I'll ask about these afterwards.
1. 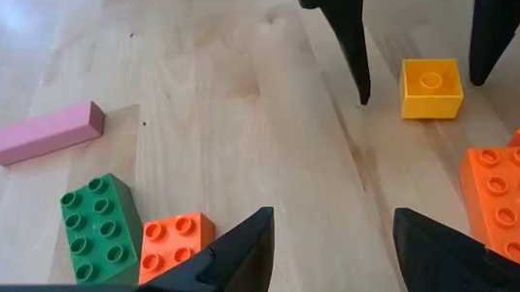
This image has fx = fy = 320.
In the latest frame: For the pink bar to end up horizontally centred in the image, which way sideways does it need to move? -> Right
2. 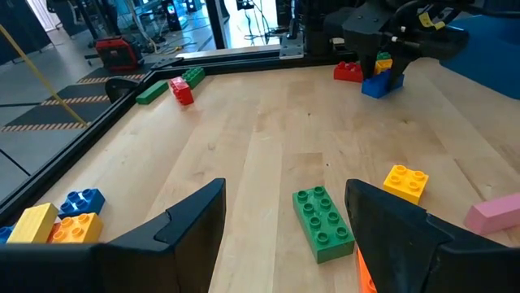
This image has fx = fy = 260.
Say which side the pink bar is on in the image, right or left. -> Right
